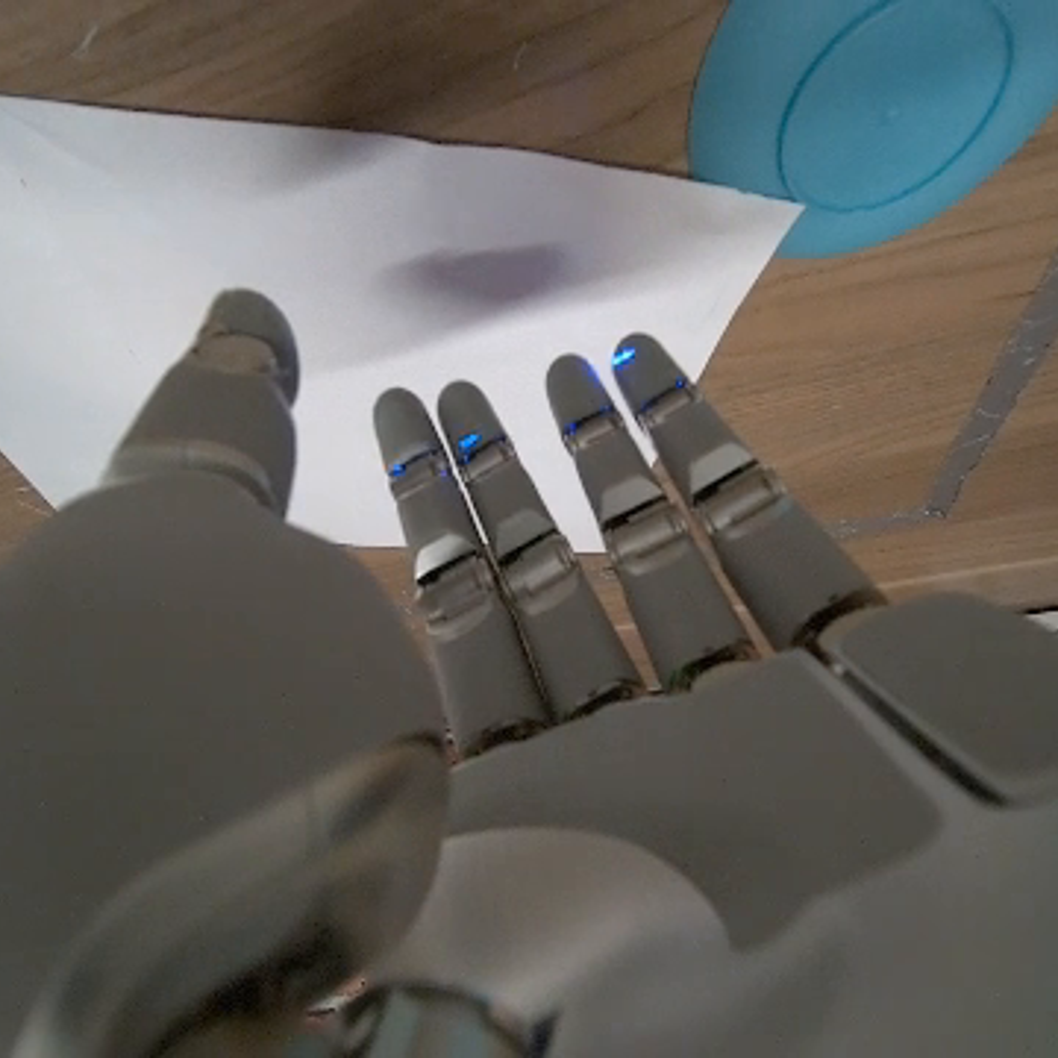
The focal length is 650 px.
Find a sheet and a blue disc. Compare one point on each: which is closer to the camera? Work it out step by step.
Sheet: pixel (13, 251), depth ≈ 19.3 cm
Blue disc: pixel (891, 107), depth ≈ 16.9 cm
Comparison: 16.9 < 19.3
Closer to the camera: blue disc
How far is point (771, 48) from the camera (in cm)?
15.6
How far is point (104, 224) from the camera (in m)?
0.188
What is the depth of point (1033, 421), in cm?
29.8
